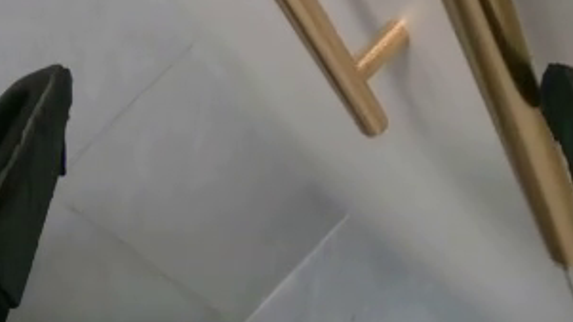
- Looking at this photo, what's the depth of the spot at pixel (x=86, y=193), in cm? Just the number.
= 60.7
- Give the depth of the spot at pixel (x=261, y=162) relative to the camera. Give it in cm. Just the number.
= 69.9
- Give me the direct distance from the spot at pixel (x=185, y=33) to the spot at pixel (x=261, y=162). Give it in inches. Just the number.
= 7.4
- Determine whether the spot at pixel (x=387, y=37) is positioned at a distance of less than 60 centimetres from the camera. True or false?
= True.
